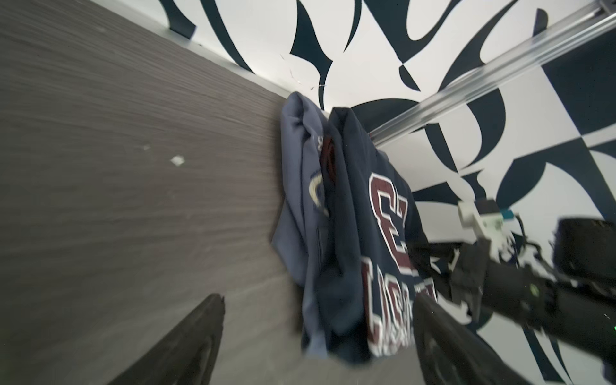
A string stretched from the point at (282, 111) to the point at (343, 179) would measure 10.6 cm.
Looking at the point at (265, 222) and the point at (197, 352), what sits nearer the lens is the point at (197, 352).
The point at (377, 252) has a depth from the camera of 18.0 cm.
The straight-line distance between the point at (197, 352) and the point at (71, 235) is 9.2 cm.
